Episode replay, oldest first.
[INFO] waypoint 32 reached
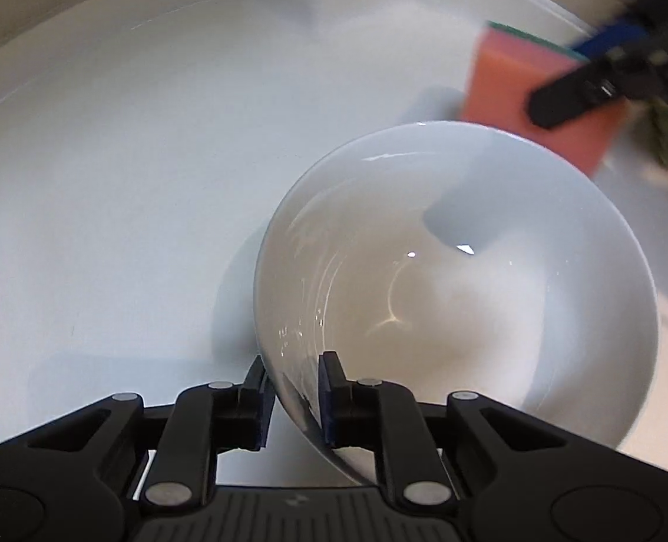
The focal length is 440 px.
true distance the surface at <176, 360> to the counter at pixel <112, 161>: 148mm
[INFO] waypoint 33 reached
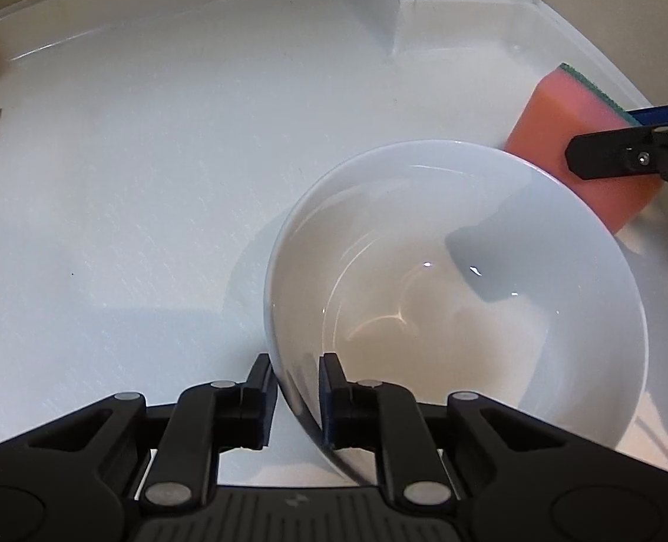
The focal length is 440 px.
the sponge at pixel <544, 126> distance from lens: 177mm
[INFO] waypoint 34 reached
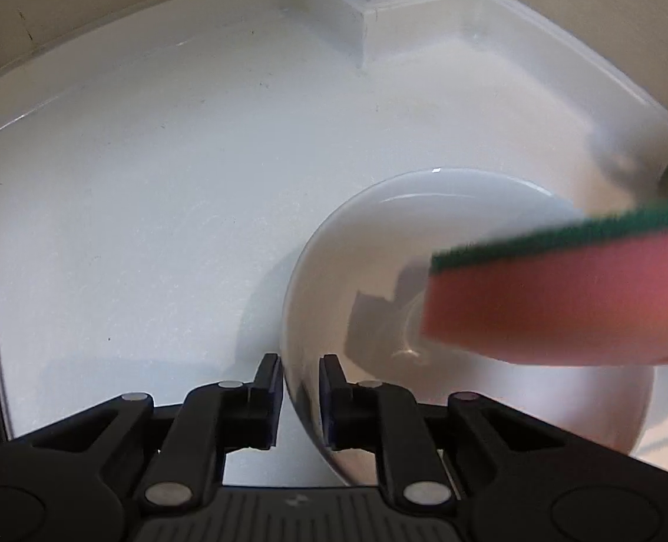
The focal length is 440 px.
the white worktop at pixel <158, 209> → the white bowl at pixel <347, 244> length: 157mm
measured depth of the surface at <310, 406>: 141mm
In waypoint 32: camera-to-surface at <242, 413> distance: 101mm
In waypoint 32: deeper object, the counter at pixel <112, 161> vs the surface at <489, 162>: the counter at pixel <112, 161>
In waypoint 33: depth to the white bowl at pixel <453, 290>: 209mm
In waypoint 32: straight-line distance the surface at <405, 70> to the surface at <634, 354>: 250mm
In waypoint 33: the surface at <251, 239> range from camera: 245mm
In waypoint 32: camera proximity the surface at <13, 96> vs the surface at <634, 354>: the surface at <634, 354>
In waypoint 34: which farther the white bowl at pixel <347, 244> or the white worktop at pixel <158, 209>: the white worktop
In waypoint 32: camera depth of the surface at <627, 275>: 156mm
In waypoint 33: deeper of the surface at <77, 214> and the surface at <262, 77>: the surface at <262, 77>
